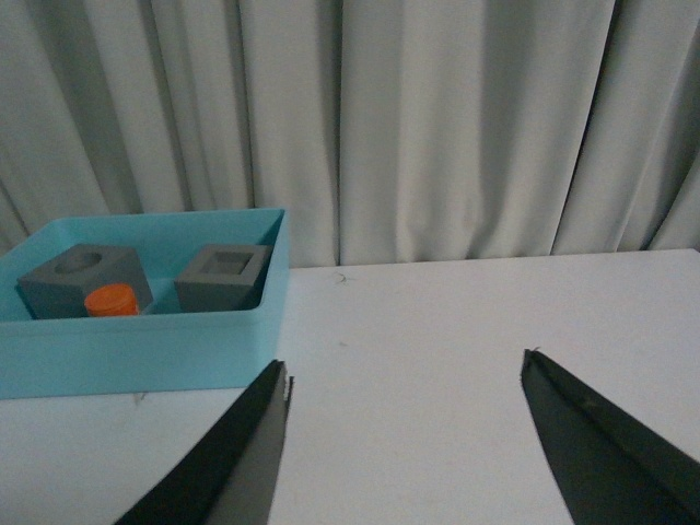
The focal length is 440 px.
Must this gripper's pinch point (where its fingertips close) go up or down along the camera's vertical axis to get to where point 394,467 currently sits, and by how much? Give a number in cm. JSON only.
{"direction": "down", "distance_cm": 14.8}

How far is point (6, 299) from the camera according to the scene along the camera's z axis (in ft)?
1.588

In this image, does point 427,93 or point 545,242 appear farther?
point 545,242

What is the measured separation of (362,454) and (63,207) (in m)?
0.505

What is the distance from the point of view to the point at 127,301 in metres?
0.455

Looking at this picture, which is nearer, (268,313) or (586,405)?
(586,405)

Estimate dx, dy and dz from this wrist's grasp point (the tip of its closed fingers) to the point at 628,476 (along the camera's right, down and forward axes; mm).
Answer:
(35, 10, -33)

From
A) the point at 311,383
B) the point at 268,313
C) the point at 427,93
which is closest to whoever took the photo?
the point at 268,313

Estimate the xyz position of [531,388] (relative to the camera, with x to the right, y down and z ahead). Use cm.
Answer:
(4.1, 2.7, 9.8)

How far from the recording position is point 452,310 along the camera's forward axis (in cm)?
55.7

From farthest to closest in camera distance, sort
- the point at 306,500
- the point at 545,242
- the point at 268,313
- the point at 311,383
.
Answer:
the point at 545,242, the point at 311,383, the point at 268,313, the point at 306,500

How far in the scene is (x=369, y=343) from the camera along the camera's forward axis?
1.657 feet

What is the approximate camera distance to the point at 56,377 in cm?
42.3

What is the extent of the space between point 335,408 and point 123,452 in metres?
0.195

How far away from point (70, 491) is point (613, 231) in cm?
72.5

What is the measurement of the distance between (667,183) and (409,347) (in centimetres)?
45.2

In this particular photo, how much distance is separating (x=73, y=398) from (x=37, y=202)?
0.951ft

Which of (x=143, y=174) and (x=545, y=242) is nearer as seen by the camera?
(x=143, y=174)

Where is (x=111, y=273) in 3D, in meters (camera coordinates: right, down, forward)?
(-0.276, 0.007, 0.499)

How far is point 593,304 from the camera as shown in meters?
0.559

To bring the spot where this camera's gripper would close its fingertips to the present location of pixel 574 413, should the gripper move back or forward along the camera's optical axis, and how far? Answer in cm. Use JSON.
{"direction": "back", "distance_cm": 2.2}

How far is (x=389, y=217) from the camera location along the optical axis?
1.973 feet

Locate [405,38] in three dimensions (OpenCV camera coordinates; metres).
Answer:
(0.059, -0.249, 0.470)

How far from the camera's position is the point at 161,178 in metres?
0.564

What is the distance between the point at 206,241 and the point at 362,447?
0.357m

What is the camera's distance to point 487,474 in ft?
1.192

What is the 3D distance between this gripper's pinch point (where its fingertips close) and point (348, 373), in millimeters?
378
